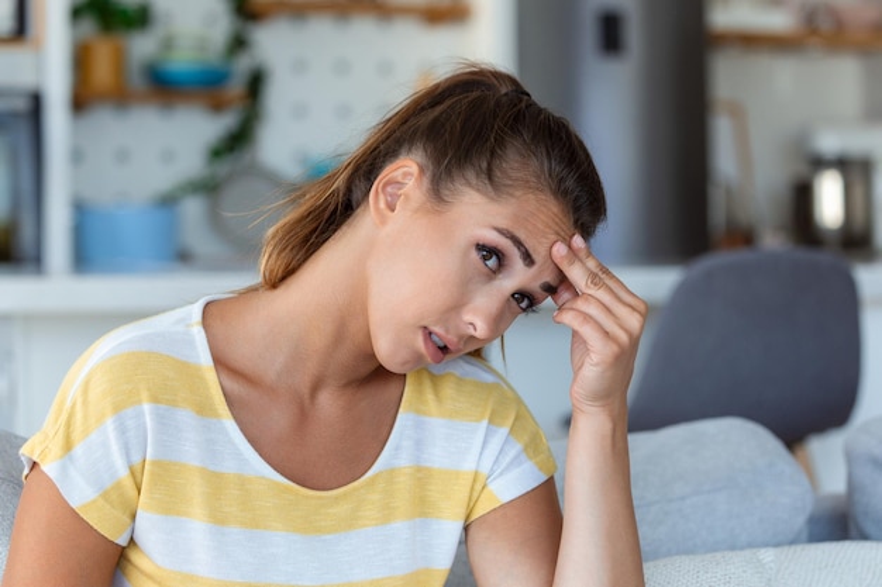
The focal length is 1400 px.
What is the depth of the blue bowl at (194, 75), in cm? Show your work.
Edges: (149, 74), (230, 74)
Actual span ~ 21.2 cm
Span in pixels = 230 - 149 = 81 px
Depth = focal length * actual span / span in pixels = 1400 * 21.2 / 81 = 366.4 cm
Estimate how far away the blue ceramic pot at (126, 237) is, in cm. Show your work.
Edges: (75, 239), (177, 237)
Actual span ~ 24.7 cm
Span in pixels = sqrt((177 - 75)**2 + (239 - 237)**2) = 102 px
Depth = focal length * actual span / span in pixels = 1400 * 24.7 / 102 = 339.0 cm
